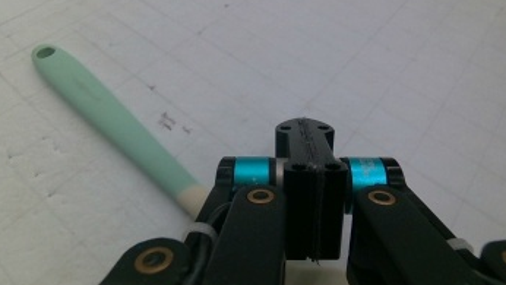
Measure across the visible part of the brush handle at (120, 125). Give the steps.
Actual span ≈ 1.5 cm
Opposite edges: (108, 139), (132, 114)
Apparent span = √((132 − 108)² + (139 − 114)²) = 35 px
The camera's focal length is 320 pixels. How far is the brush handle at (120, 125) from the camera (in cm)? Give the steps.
Depth = focal length × actual span ÷ apparent span = 320 × 1.5 ÷ 35 = 13.7 cm
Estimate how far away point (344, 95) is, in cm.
14.7
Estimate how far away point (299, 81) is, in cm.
15.1
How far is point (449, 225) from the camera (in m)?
0.115
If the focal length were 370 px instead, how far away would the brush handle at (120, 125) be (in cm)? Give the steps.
Depth = focal length × actual span ÷ apparent span = 370 × 1.5 ÷ 35 = 15.9 cm
